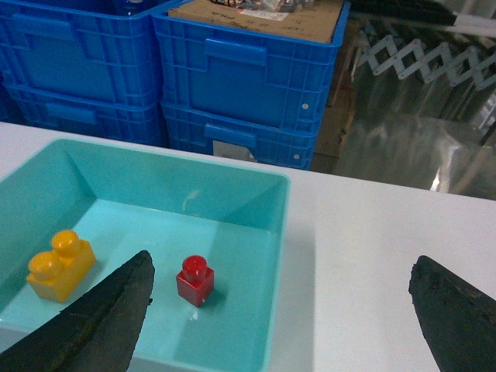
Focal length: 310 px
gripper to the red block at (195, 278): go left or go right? left
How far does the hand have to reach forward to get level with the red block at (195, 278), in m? 0.160 meters
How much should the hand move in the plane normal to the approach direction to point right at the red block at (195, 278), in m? left 0.070 meters, down 0.170 meters
